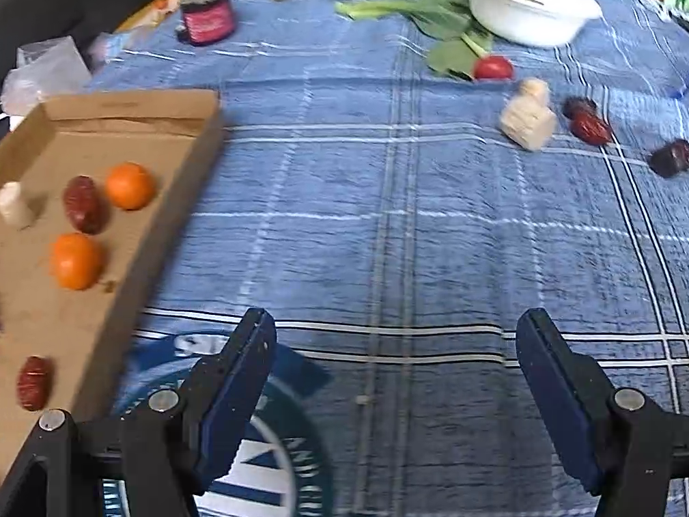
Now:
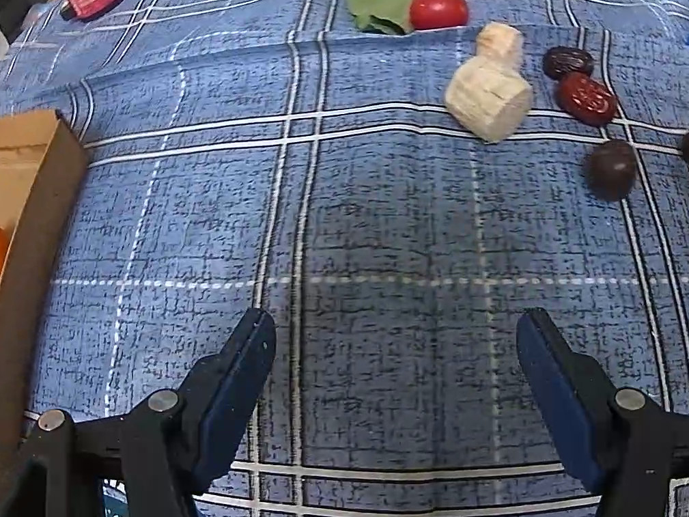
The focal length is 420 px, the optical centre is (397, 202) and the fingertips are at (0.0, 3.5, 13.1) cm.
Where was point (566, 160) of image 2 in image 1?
[578, 164]
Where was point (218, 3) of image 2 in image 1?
[324, 48]
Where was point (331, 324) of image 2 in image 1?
[433, 239]
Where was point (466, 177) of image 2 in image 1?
[514, 167]
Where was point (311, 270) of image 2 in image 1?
[420, 207]
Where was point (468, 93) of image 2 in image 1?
[516, 115]
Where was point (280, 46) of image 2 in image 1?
[387, 80]
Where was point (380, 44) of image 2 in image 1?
[455, 86]
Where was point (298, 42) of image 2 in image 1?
[400, 79]
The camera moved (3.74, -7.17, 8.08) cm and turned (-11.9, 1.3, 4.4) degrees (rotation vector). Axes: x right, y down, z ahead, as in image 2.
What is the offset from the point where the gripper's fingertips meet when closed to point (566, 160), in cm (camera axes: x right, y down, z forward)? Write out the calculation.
In image 1: (578, 164)
Lens distortion: small
With the camera's turn undone = (578, 164) rotated by (11.9, -1.3, -4.4) degrees = (568, 60)
Shift in y = 60 − 160 = -100 px
Pixels from centre = 60 − 202 = -142 px
Depth = (focal length × move down − pixels from centre × move ahead) / shift = (420 × (-7.17) − (-142) × 8.08) / (-100) = (-3011.4 − (-1147.36)) / (-100) = -1864.04 / (-100) = 18.6 cm
Right of the camera ≈ 8.0 cm
Down from the camera ≈ -2.0 cm
Offset = (right, down, depth) − fingertips = (8.0, -2.0, 18.6) − (0.0, 3.5, 13.1) = (8.0, -5.5, 5.5) cm
Would closing now pinch that exact spot? no
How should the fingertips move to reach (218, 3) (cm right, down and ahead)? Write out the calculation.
In image 1: (324, 48)
Lens distortion: too large to triangulate
Estimated depth ≈ 25.9 cm
Right of the camera ≈ -12.9 cm
Down from the camera ≈ -14.4 cm
Offset = (right, down, depth) − fingertips = (-12.9, -14.4, 25.9) − (0.0, 3.5, 13.1) = (-12.9, -17.9, 12.8) cm
Would closing now pinch that exact spot? no
